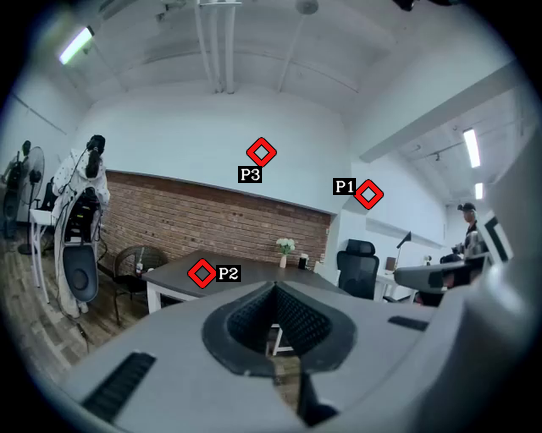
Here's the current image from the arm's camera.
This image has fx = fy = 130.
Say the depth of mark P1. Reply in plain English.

That's 1.25 m.

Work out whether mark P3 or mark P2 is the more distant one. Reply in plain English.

The farther one is mark P3.

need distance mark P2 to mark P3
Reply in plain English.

Roughly 1.22 m in a straight line.

